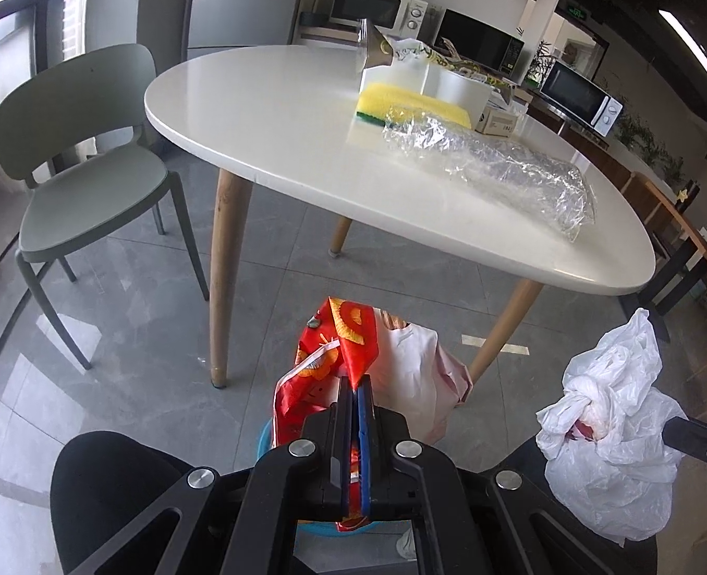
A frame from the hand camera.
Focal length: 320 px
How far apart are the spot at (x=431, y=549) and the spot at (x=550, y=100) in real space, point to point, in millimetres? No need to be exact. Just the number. 1960
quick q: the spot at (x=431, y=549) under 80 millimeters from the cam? Yes
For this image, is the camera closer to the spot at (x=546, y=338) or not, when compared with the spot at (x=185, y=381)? No
